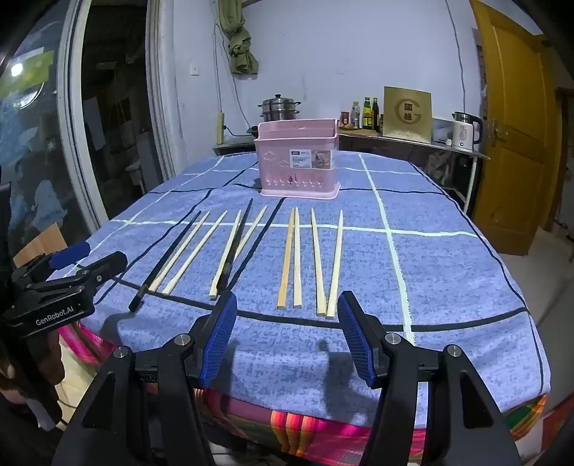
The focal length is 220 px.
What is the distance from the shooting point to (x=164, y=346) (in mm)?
69

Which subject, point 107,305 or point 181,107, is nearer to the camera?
point 107,305

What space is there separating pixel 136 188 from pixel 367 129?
300.6 centimetres

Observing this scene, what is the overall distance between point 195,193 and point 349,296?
1.434 ft

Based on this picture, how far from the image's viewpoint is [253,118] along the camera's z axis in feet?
5.56

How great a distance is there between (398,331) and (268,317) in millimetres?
111

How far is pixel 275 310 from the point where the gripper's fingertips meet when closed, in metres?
0.06

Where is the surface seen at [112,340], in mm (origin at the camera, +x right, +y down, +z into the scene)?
(-158, 91, 139)

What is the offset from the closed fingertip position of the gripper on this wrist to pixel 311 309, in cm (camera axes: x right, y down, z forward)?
(2.2, 2.4, 5.6)

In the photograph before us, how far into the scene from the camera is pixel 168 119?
1.07 metres

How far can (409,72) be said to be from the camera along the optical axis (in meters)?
1.08

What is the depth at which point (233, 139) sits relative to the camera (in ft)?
4.96

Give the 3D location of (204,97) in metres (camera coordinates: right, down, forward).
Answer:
(-0.548, -0.971, 1.190)

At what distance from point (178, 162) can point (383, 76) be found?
5.201 feet

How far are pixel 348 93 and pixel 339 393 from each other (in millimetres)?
1790

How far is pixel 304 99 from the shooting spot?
1.49 metres

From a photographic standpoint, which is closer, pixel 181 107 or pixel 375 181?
pixel 375 181

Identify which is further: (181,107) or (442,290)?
(181,107)

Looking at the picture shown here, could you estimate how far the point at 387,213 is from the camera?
31.6 cm

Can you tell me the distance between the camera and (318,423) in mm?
103

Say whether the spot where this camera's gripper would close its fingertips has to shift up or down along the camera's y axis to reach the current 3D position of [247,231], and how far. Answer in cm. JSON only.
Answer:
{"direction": "up", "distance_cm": 4.9}

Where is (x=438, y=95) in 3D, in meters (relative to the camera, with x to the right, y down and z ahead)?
(1.146, -1.087, 1.080)

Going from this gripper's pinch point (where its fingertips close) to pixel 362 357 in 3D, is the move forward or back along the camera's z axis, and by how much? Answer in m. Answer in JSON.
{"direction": "back", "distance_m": 0.056}

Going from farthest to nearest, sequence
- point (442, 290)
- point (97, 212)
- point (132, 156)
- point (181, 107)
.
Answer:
point (132, 156) > point (181, 107) > point (97, 212) > point (442, 290)

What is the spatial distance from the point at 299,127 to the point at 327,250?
0.956 ft

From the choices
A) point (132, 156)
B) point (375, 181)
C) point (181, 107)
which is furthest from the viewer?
point (132, 156)

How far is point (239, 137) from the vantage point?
60.86 inches
